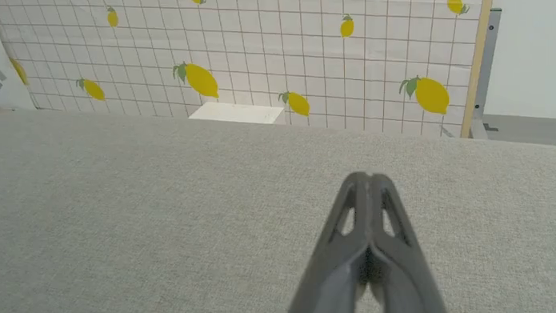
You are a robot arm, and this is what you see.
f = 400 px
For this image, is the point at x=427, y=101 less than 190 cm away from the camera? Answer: yep
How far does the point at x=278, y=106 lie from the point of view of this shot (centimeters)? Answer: approx. 105.2 cm
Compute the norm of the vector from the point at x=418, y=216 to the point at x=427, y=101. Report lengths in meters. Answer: approx. 0.664 m
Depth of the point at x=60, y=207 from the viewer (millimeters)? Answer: approx. 382 mm
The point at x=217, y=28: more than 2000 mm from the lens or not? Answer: nope
